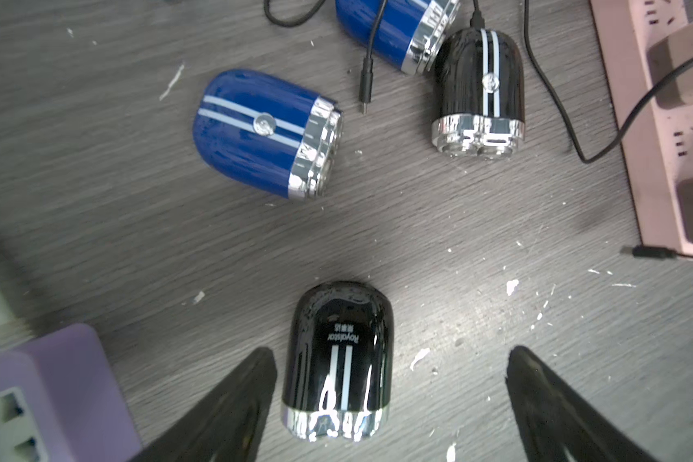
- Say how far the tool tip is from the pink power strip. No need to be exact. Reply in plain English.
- It's 0.22 m.
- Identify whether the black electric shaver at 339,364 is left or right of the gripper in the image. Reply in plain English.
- Pretty sure it's left.
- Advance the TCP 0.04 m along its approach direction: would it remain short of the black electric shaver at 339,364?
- No.
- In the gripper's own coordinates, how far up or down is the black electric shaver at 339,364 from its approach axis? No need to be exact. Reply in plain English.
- Move the gripper 0.03 m down.
